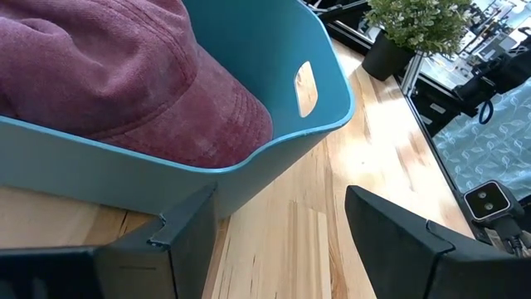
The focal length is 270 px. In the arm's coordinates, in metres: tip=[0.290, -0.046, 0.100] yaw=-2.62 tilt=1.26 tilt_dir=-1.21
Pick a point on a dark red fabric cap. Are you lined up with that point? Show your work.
Dark red fabric cap: pixel (124, 75)
Going straight down, the gripper lands at: (216, 287)
Gap right in the picture: about -0.086 m
Gap up in the picture: about 0.052 m
Picture right, in the arm's axes = (cos(yaw), sin(yaw)) = (cos(-2.62), sin(-2.62)) = (-0.867, -0.498)
Picture up, in the arm's axes = (-sin(yaw), cos(yaw)) = (0.498, -0.867)
Move = gap right * picture right + gap up * picture up = -0.086 * (-0.867, -0.498) + 0.052 * (0.498, -0.867) = (0.100, -0.002) m
New position = tip + move = (0.290, -0.046) + (0.100, -0.002) = (0.390, -0.048) m
Length of the move = sqrt(0.100^2 + (-0.002)^2) = 0.100 m
Lined up (within 0.02 m)? 0.100 >= 0.02, so no
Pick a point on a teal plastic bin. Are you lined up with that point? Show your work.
Teal plastic bin: pixel (323, 75)
Going straight down, the gripper lands at: (216, 287)
Gap right in the picture: about 0.017 m
Gap up in the picture: about 0.090 m
Picture right, in the arm's axes = (cos(yaw), sin(yaw)) = (cos(-2.62), sin(-2.62)) = (-0.867, -0.498)
Picture up, in the arm's axes = (-sin(yaw), cos(yaw)) = (0.498, -0.867)
Move = gap right * picture right + gap up * picture up = 0.017 * (-0.867, -0.498) + 0.090 * (0.498, -0.867) = (0.030, -0.086) m
New position = tip + move = (0.290, -0.046) + (0.030, -0.086) = (0.320, -0.132) m
Length of the move = sqrt(0.030^2 + (-0.086)^2) = 0.091 m
Lined up (within 0.02 m)? 0.091 >= 0.02, so no
